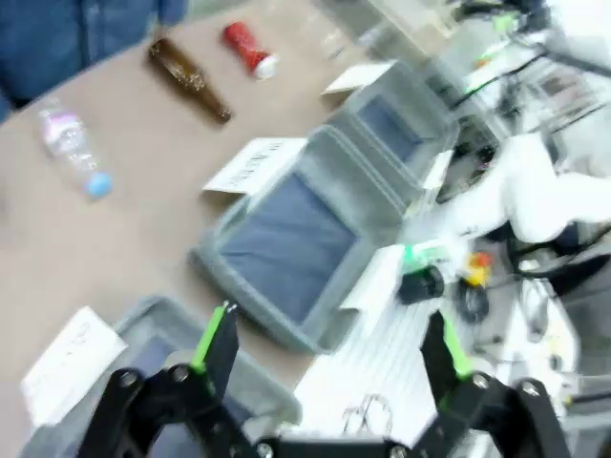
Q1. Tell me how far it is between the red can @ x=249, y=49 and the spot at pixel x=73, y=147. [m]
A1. 0.371 m.

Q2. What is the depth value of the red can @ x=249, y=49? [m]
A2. 0.587 m.

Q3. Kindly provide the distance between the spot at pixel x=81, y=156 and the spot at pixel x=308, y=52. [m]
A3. 0.542 m.

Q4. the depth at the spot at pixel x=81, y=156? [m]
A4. 0.407 m.

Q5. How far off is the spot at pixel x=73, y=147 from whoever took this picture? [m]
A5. 0.388 m.

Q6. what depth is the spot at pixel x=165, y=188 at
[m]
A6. 0.469 m.

